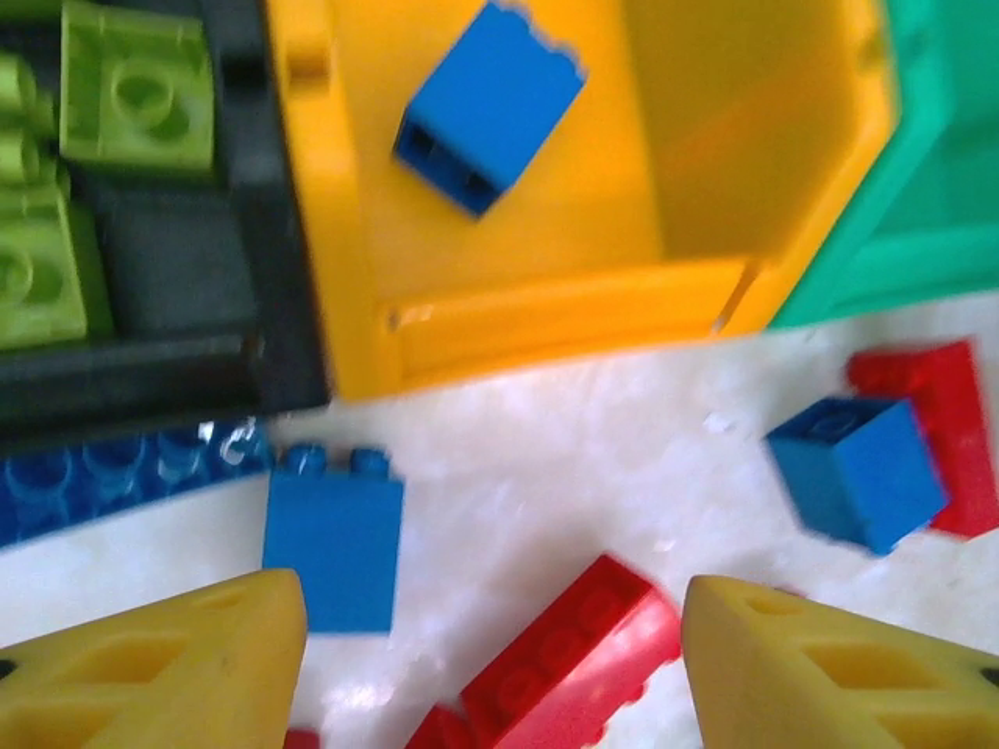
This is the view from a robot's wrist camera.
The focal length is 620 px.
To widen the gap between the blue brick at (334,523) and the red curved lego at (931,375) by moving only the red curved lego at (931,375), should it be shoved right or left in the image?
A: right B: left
A: right
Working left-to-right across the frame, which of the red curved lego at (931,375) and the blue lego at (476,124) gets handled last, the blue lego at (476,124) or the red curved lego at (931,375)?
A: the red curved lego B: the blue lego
A: the red curved lego
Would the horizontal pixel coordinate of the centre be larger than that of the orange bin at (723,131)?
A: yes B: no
B: no
